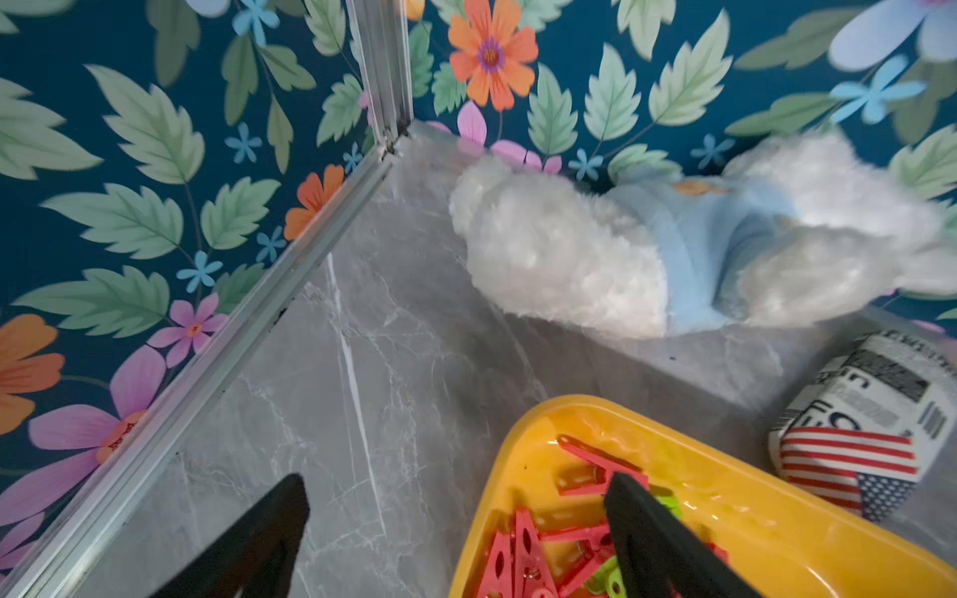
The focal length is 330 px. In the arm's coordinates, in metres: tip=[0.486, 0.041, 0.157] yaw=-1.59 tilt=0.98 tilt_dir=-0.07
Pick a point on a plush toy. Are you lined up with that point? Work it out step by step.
Plush toy: pixel (596, 248)
Going straight down, the gripper lands at: (449, 496)
Gap right in the picture ≈ 0.074 m
Gap up in the picture ≈ 0.107 m
Picture right, in the arm's axes = (cos(yaw), sin(yaw)) = (cos(-1.59), sin(-1.59)) = (-0.019, -1.000)
Picture up, in the arm's axes = (-sin(yaw), cos(yaw)) = (1.000, -0.019)
Move = gap right × picture right + gap up × picture up = 0.074 × (-0.019, -1.000) + 0.107 × (1.000, -0.019) = (0.106, -0.076) m
New position = tip + move = (0.486, 0.041) + (0.106, -0.076) = (0.592, -0.035) m
Distance to move = √(0.106² + (-0.076)²) = 0.130 m
Lined up (within 0.02 m)? 0.130 ≥ 0.02, so no
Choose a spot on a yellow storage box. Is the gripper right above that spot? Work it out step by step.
Yellow storage box: pixel (750, 497)
Going straight down, the gripper lands at: (449, 496)
Gap right in the picture ≈ 0.169 m
Gap up in the picture ≈ -0.002 m
Picture right, in the arm's axes = (cos(yaw), sin(yaw)) = (cos(-1.59), sin(-1.59)) = (-0.019, -1.000)
Picture up, in the arm's axes = (-sin(yaw), cos(yaw)) = (1.000, -0.019)
Move = gap right × picture right + gap up × picture up = 0.169 × (-0.019, -1.000) + (-0.002) × (1.000, -0.019) = (-0.005, -0.169) m
New position = tip + move = (0.486, 0.041) + (-0.005, -0.169) = (0.481, -0.128) m
Distance to move = √((-0.005)² + (-0.169)²) = 0.169 m
Lined up (within 0.02 m)? 0.169 ≥ 0.02, so no
